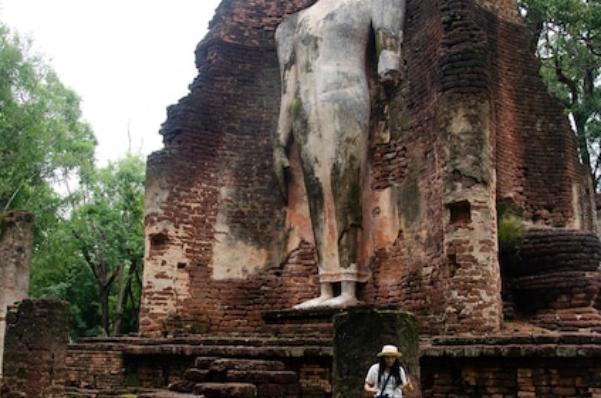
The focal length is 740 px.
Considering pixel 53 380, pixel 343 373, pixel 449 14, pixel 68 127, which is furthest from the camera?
pixel 68 127

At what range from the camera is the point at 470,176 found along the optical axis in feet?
34.1

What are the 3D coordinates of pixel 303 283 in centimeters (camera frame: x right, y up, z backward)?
(5, -153, -1342)

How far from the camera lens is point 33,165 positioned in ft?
68.6

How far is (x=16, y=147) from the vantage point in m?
20.2

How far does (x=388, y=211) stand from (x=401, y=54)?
274cm

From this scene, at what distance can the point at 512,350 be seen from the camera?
309 inches

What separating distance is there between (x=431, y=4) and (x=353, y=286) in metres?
4.82

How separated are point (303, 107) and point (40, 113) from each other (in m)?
10.6

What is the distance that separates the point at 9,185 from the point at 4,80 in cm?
285

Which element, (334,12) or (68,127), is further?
(68,127)

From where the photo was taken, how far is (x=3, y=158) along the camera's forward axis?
2019 centimetres

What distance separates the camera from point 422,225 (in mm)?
11718

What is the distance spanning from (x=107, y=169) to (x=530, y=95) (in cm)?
1863

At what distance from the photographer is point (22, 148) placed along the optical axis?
20192 mm

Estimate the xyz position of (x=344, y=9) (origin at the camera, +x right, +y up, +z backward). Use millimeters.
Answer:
(774, 3336, -13094)

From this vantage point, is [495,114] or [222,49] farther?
[222,49]

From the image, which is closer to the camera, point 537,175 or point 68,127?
point 537,175

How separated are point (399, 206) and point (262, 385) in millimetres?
7863

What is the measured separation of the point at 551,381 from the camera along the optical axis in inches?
306

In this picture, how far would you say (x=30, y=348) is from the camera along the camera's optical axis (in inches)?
380

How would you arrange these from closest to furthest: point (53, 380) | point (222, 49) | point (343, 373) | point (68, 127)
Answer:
1. point (343, 373)
2. point (53, 380)
3. point (222, 49)
4. point (68, 127)

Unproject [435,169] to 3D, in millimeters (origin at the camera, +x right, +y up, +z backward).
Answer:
(2048, 442, -11302)
